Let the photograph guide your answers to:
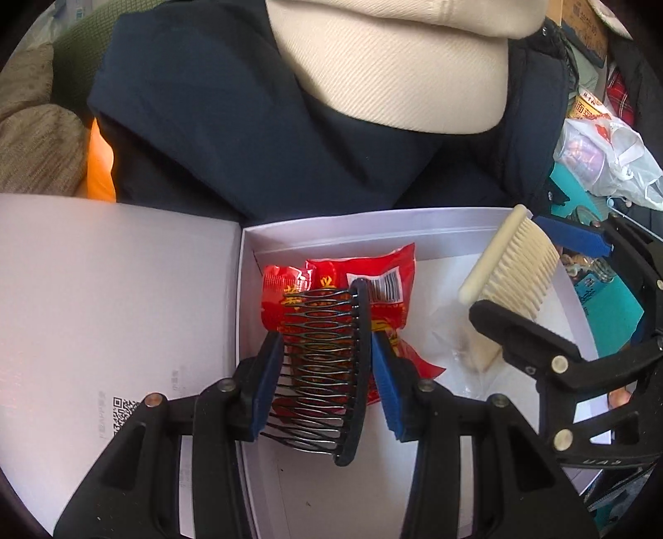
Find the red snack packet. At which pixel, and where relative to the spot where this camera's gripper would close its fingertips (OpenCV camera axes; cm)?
(384,311), offset (3.1, -1.2, 0.4)

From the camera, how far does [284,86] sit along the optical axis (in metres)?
0.097

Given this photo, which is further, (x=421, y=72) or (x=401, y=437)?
(x=421, y=72)

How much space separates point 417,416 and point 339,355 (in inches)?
2.33

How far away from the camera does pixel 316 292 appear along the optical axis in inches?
5.36

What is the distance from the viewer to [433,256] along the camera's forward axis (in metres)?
0.192

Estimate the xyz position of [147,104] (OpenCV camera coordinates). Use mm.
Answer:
(-89, -81, 83)

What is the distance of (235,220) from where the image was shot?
149 mm

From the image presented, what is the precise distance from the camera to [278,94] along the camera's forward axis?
0.096 metres

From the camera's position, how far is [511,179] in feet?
0.551

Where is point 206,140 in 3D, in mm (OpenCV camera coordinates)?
(-60, -63, 106)

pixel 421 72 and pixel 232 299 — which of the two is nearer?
pixel 421 72

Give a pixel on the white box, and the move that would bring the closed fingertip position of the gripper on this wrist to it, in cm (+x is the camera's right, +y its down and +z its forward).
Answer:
(373, 232), offset (3.1, -5.8, 3.3)

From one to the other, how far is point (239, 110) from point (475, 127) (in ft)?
0.396

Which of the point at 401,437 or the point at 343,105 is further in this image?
the point at 343,105

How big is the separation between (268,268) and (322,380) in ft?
0.230

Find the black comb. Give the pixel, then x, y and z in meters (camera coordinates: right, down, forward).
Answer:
(327, 369), at (0.001, 0.050, 0.119)

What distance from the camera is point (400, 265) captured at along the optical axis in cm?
13.1

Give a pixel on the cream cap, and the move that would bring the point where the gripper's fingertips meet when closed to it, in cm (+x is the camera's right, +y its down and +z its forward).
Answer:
(398, 71), offset (3.2, -12.2, -4.6)

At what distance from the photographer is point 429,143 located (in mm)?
118
